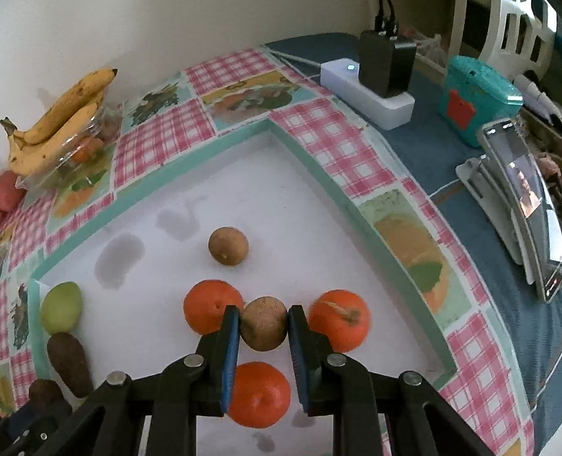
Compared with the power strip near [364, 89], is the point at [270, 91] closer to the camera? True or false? false
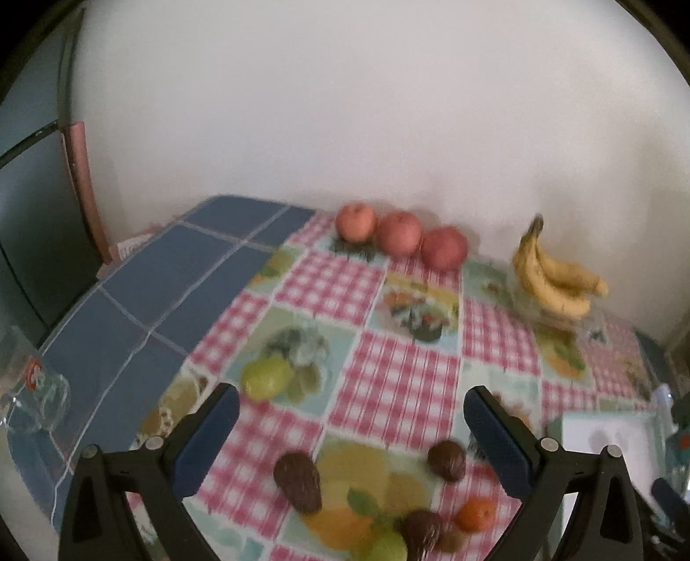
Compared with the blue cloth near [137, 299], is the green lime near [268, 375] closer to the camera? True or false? true
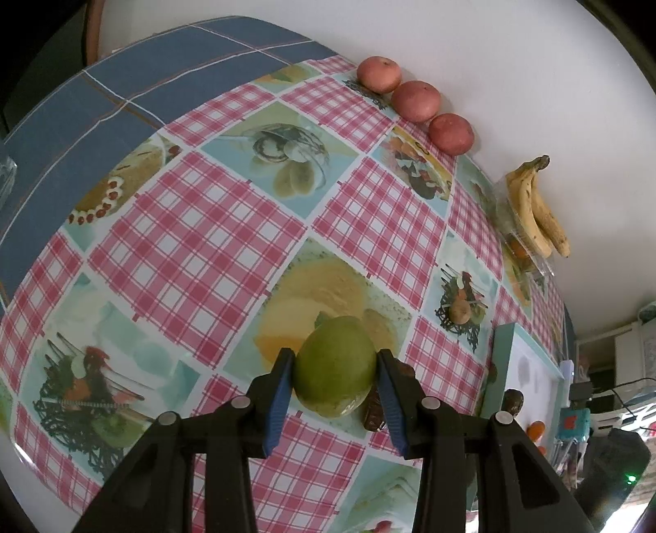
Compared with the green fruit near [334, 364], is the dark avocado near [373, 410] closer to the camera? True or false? false
